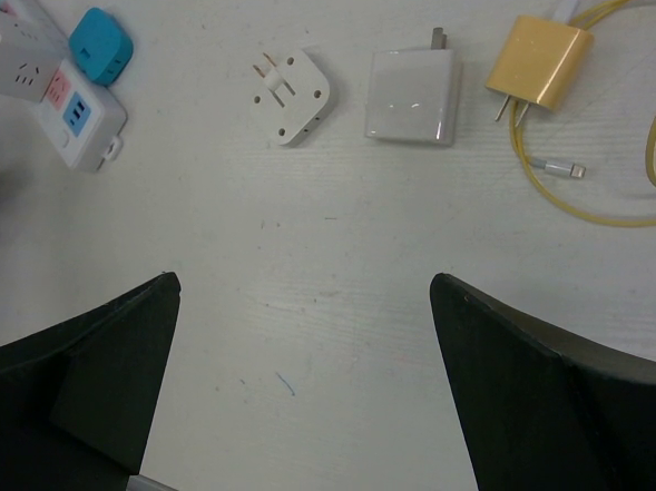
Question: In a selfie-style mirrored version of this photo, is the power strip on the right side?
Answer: yes

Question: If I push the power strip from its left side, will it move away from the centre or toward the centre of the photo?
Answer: toward the centre

